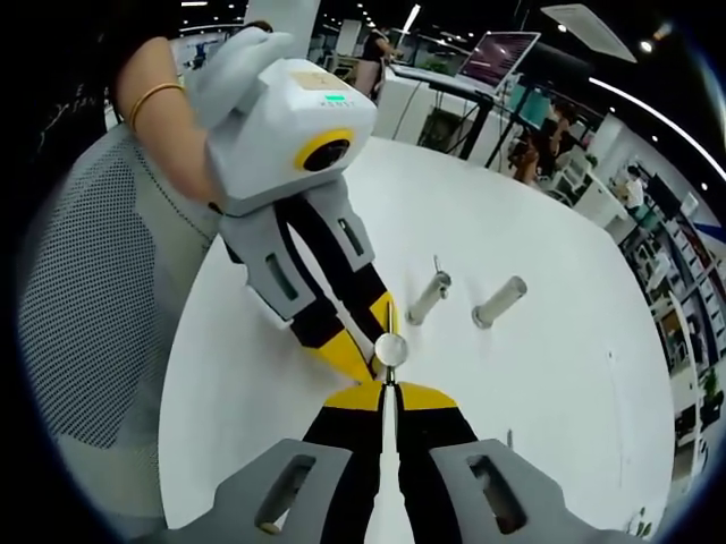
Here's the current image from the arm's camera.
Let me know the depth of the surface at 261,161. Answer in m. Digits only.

0.08

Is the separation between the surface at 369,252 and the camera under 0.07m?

Nope

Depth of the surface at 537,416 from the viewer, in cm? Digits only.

18

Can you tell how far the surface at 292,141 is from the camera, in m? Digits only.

0.07

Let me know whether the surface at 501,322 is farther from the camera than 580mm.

Nope

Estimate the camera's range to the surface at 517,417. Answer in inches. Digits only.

7

